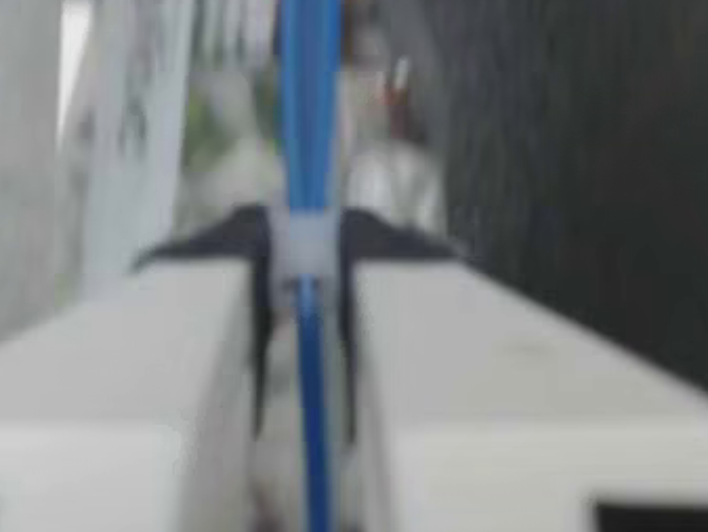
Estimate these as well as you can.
Operator: Please tell me the depth of the spot at pixel (9, 55) as seen from the camera.
Robot: about 28.4 cm
Operator: Camera distance of the spot at pixel (704, 221)?
Robot: about 30.9 cm
Operator: Estimate the camera's range to the spot at pixel (446, 1).
Robot: about 30.0 cm
Operator: How far does the camera sit from the spot at pixel (417, 219)?
Robot: about 27.7 cm
Operator: Compute the depth of the spot at pixel (700, 188) in camera coordinates.
Robot: about 30.9 cm
